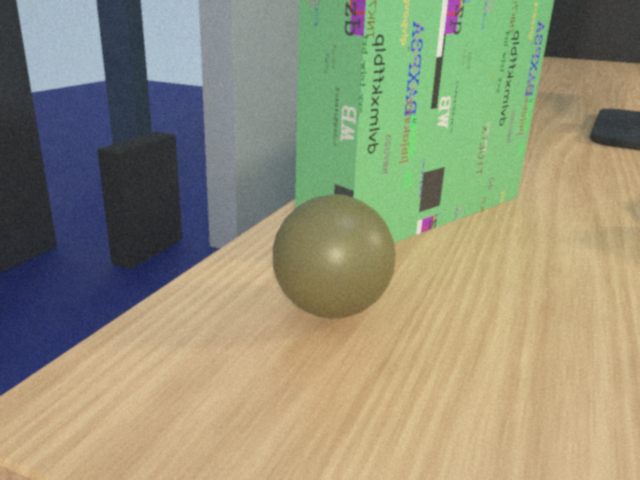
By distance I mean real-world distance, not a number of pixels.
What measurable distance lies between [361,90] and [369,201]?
0.221 feet

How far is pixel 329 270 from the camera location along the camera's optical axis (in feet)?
0.816

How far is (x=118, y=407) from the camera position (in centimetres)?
21.8

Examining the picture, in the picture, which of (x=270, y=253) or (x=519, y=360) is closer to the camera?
(x=519, y=360)

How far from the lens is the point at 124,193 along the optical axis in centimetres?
184.7

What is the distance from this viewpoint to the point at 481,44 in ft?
1.192

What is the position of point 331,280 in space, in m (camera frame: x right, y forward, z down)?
(0.005, 0.250, 0.018)

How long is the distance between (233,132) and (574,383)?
1785mm

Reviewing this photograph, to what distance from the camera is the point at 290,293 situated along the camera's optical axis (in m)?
0.264

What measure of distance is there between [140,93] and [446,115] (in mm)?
2772

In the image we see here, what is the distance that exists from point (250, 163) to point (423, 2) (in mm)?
1787

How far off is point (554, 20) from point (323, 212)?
161.5 centimetres

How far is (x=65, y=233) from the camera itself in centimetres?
221.6

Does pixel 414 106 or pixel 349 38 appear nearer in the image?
pixel 349 38

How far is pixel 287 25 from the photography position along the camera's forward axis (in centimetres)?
212.5

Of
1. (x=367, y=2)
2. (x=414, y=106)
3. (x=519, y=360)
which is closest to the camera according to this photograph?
(x=519, y=360)

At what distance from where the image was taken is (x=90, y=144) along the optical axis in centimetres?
344.8

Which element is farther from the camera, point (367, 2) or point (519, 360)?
point (367, 2)

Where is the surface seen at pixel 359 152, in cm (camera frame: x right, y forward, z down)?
(2.2, 31.9, -4.9)

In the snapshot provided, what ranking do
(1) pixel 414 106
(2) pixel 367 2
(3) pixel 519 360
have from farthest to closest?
(1) pixel 414 106
(2) pixel 367 2
(3) pixel 519 360

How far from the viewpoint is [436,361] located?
0.253 metres

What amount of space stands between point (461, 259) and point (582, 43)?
4.951ft

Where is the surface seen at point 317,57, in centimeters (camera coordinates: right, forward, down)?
(-0.1, 32.3, -10.4)
